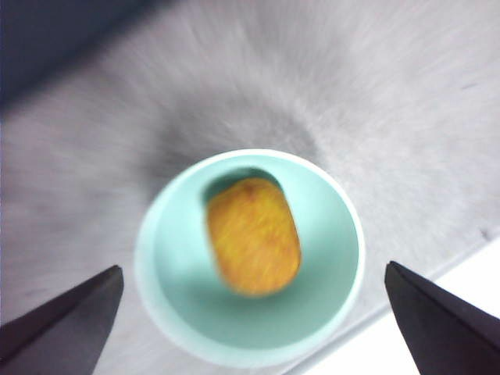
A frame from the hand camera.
the orange-brown fruit near column 252, row 230 length estimate = 7cm.
the orange-brown fruit near column 252, row 230 - width = 5cm.
distance camera to the orange-brown fruit near column 252, row 230 = 20cm.
